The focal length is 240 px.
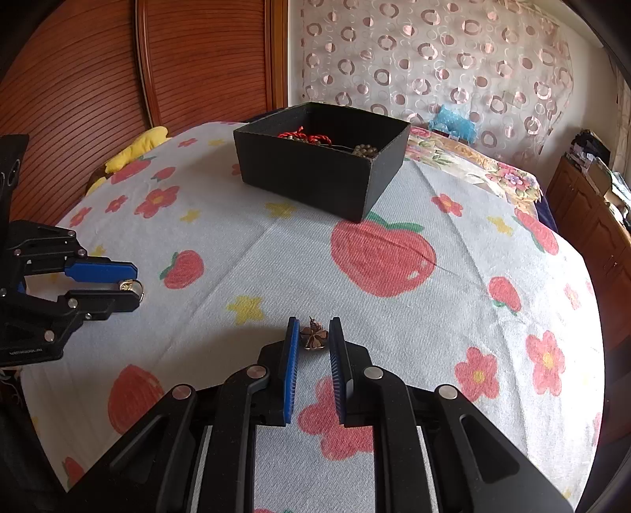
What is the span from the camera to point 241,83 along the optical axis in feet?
2.957

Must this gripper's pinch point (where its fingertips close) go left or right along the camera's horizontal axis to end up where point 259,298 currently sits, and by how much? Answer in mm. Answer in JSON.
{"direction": "left", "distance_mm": 35}

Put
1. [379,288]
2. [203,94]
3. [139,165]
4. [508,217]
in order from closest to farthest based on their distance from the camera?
[379,288]
[508,217]
[139,165]
[203,94]

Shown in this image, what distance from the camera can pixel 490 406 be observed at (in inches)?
3.75

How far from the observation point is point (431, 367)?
0.380ft

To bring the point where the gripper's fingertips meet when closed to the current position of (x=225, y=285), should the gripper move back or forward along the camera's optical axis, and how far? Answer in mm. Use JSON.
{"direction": "forward", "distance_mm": 20}

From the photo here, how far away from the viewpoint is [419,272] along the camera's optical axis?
0.519ft

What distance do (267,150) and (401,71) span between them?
6.491 ft

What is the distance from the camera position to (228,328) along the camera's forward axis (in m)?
0.131

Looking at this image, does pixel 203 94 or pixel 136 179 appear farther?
pixel 203 94

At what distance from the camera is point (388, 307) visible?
14.1cm

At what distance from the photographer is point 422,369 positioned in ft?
0.379

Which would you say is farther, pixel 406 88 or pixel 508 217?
pixel 406 88

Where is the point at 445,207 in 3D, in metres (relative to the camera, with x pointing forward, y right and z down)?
(0.207, 0.128, -0.057)

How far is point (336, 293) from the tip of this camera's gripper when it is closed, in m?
0.029

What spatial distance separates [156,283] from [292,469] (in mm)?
148

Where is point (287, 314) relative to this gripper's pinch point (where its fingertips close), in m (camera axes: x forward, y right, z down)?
(0.009, -0.017, -0.009)

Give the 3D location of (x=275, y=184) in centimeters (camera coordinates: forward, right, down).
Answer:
(20.4, -3.5, -7.1)

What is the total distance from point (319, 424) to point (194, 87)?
3.683 feet

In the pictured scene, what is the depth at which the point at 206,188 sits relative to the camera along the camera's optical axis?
0.735 feet

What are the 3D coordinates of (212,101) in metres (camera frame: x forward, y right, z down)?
(0.826, -0.450, -0.726)

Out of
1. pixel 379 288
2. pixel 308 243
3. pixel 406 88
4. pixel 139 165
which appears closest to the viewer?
pixel 379 288

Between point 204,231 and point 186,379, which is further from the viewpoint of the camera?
point 204,231

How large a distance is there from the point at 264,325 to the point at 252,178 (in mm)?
145

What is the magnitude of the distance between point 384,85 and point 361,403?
2.152 metres

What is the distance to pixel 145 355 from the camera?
11.5 cm

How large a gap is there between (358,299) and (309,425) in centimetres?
7.8
